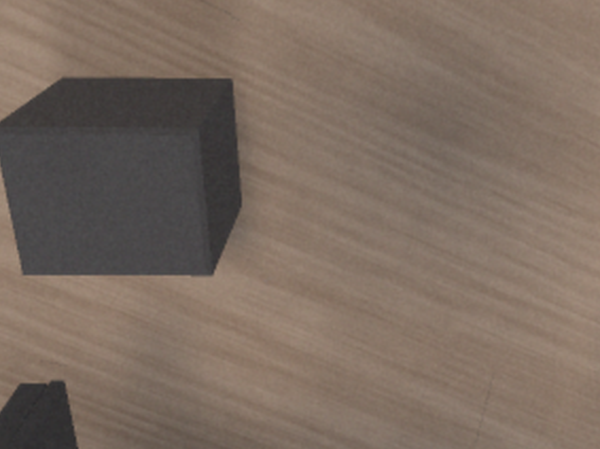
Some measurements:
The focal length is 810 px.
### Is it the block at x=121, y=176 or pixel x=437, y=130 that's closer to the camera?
The block at x=121, y=176

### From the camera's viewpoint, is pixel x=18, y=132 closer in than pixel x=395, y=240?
Yes

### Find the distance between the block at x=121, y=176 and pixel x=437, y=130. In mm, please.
70 millimeters

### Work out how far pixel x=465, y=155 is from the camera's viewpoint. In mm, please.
182 millimeters

